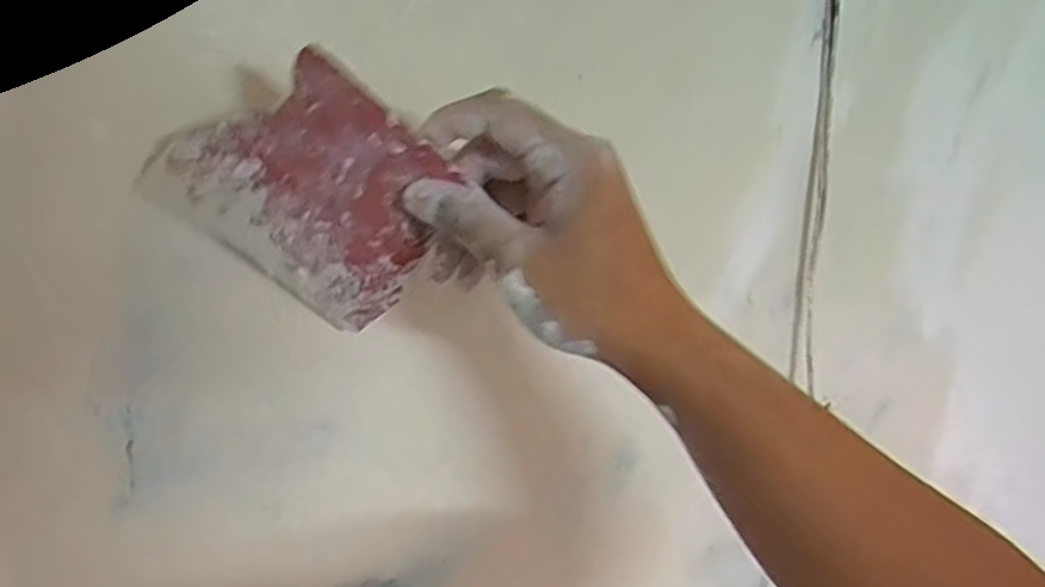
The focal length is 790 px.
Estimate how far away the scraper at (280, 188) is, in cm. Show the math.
Endpoints: (161, 140), (397, 301)
Physical size ≈ 12.8 cm
Apparent size = √((397 - 161)² + (301 - 140)²) = 286 px
Depth = focal length × physical size / apparent size = 790 × 12.8 / 286 = 35.4 cm
